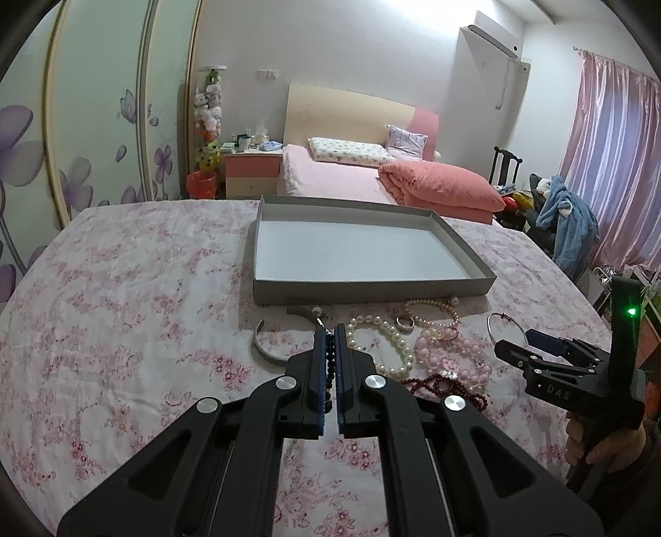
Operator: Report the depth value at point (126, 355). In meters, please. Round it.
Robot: Its depth is about 0.17 m.
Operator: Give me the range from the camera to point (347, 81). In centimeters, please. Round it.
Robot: It's about 178 cm away.
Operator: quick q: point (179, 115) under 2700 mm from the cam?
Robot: yes
